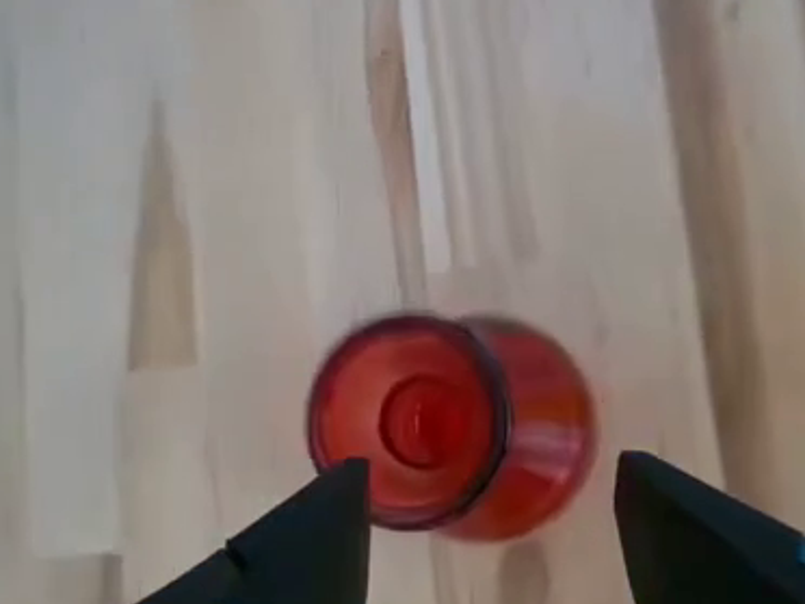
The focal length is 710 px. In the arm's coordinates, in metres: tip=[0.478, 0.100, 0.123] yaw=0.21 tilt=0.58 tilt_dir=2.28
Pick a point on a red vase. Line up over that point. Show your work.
Red vase: pixel (451, 399)
Where the gripper would land: (562, 473)
Error right in the picture ≈ -0.015 m
Error up in the picture ≈ 0.015 m
Picture right, in the arm's axes = (cos(yaw), sin(yaw)) = (cos(0.21), sin(0.21)) = (0.978, 0.208)
Picture up, in the arm's axes = (-sin(yaw), cos(yaw)) = (-0.208, 0.978)
Move = error right × picture right + error up × picture up = -0.015 × (0.978, 0.208) + 0.015 × (-0.208, 0.978) = (-0.018, 0.012) m
Goal = tip + move = (0.478, 0.100) + (-0.018, 0.012) = (0.460, 0.112) m
Distance to move = √((-0.018)² + 0.012²) = 0.022 m
Already lined up (within 0.02 m)? 0.022 ≥ 0.02, so no
